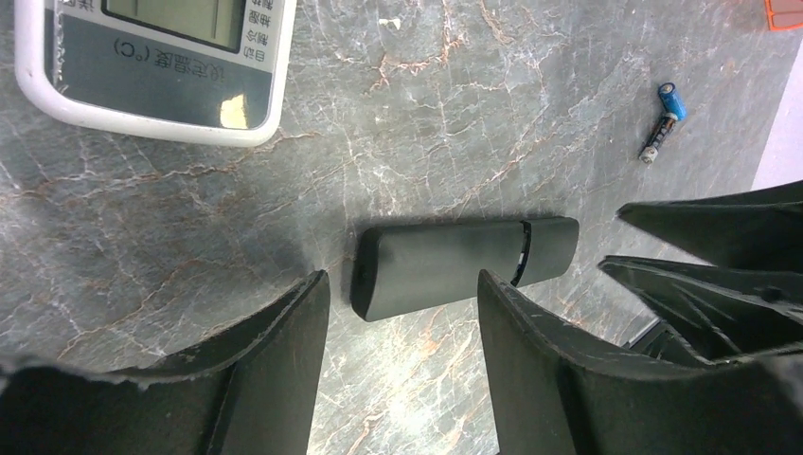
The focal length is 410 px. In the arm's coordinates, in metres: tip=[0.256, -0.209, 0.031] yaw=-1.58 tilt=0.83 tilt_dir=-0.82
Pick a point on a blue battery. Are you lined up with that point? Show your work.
Blue battery: pixel (668, 90)
Spot straight below the gripper: (383, 268)
Gap right in the image ≈ 0.253 m
Gap up in the image ≈ 0.061 m
Image right, in the arm's axes = (cos(yaw), sin(yaw)) = (cos(-1.58), sin(-1.58)) = (-0.009, -1.000)
Image up, in the arm's axes = (-sin(yaw), cos(yaw)) = (1.000, -0.009)
Move = gap right · image right + gap up · image up = 0.253 · (-0.009, -1.000) + 0.061 · (1.000, -0.009) = (0.059, -0.254) m
Target = tip + move = (0.256, -0.209) + (0.059, -0.254) = (0.315, -0.463) m
Distance to move = √(0.059² + (-0.254)²) = 0.261 m
Lined up (within 0.02 m)? 0.261 ≥ 0.02, so no
